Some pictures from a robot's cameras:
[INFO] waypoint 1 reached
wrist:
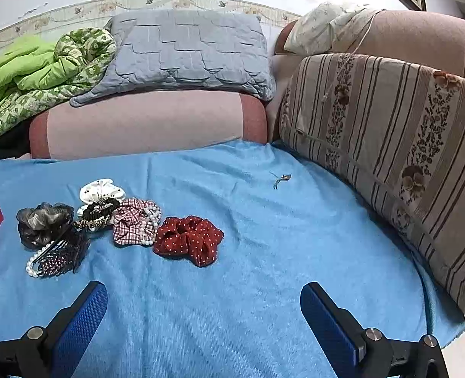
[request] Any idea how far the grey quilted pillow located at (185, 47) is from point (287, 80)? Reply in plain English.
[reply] distance from the grey quilted pillow located at (185, 47) to point (287, 80) is roughly 0.351 m
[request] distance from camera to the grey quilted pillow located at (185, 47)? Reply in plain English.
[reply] The grey quilted pillow located at (185, 47) has a depth from the camera of 0.653 m.
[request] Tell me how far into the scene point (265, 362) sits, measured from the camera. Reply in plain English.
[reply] Measured from the camera, point (265, 362) is 0.174 m away.
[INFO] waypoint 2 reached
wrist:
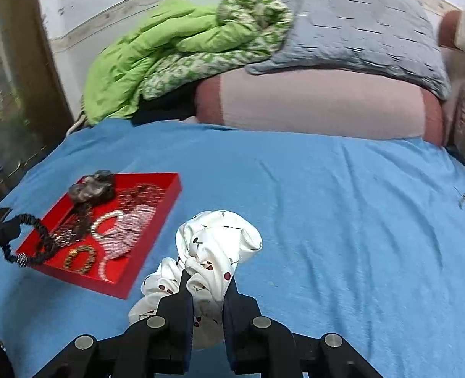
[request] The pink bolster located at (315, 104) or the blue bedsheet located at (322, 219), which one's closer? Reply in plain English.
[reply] Looking at the blue bedsheet located at (322, 219) and the pink bolster located at (315, 104), what sits nearer the lens is the blue bedsheet.
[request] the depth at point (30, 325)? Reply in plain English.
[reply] Measured from the camera, point (30, 325) is 0.188 m away.
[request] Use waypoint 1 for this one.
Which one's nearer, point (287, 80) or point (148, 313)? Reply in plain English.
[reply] Between point (287, 80) and point (148, 313), the one that comes first in depth is point (148, 313).
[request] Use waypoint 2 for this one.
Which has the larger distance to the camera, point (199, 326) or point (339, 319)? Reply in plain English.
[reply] Ranking point (199, 326) and point (339, 319) by depth, the farther comes out as point (339, 319).
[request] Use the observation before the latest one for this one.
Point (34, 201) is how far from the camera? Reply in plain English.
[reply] Point (34, 201) is at a depth of 0.358 m.
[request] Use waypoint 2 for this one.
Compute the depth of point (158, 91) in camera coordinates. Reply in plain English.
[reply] Point (158, 91) appears at a camera distance of 0.712 m.
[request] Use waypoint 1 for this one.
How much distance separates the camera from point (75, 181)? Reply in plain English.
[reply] Point (75, 181) has a depth from the camera of 0.444 m.
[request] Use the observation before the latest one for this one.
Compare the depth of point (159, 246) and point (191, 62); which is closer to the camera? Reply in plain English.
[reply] Looking at point (159, 246) and point (191, 62), what sits nearer the lens is point (159, 246).
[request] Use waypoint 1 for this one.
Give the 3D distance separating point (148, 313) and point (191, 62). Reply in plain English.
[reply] The Euclidean distance from point (148, 313) to point (191, 62) measures 0.699 m.
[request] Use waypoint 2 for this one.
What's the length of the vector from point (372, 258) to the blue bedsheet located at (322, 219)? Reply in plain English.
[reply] The 3D distance between point (372, 258) and the blue bedsheet located at (322, 219) comes to 0.096 m.
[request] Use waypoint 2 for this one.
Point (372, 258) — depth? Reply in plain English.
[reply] The depth of point (372, 258) is 0.261 m.
